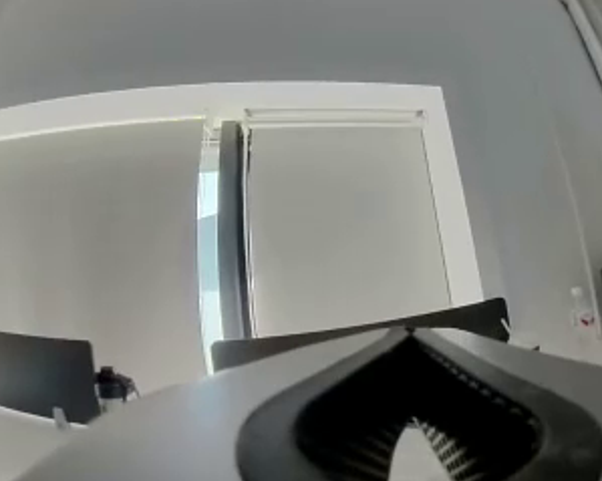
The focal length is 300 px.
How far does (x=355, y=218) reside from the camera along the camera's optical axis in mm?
1076

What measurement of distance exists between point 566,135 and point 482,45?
22.87 inches

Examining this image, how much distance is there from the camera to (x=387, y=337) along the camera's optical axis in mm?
105

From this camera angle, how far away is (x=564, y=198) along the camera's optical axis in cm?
88.9

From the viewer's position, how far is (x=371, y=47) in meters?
0.976

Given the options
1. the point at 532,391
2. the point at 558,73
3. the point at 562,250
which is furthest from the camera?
the point at 558,73

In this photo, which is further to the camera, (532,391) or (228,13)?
(228,13)

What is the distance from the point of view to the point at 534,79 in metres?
0.969

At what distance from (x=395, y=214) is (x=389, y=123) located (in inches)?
14.84

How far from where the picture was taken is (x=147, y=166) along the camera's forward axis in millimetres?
1066

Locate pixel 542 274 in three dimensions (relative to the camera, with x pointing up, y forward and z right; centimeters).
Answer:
(-15.7, 85.4, 83.2)

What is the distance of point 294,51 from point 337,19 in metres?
0.244

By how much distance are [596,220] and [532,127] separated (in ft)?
1.675

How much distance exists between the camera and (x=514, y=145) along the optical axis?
3.016 feet

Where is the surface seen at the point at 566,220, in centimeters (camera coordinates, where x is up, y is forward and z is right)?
(4.3, 87.6, 101.0)

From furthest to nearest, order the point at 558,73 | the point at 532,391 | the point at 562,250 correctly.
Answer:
the point at 558,73 > the point at 562,250 > the point at 532,391

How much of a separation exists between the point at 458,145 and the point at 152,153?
1074 millimetres

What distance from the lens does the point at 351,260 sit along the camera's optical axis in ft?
3.473

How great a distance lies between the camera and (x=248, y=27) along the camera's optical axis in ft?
3.243

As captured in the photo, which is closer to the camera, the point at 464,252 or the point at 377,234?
the point at 464,252

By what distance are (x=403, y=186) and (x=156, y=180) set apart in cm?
88.3

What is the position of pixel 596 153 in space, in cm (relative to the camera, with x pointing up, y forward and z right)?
(36.8, 91.7, 134.1)
